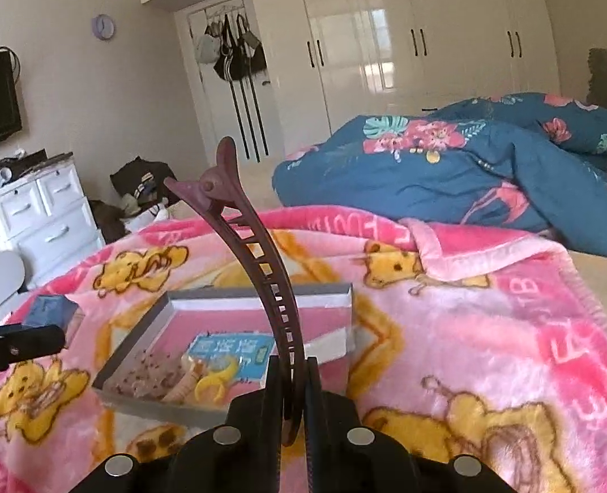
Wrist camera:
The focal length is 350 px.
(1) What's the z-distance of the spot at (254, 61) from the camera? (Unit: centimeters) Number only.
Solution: 303.6
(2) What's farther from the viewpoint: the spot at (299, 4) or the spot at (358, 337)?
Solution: spot at (299, 4)
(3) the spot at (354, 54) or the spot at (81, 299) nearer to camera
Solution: spot at (81, 299)
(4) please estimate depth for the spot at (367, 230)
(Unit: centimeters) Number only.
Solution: 62.5
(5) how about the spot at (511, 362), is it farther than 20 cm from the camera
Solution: yes
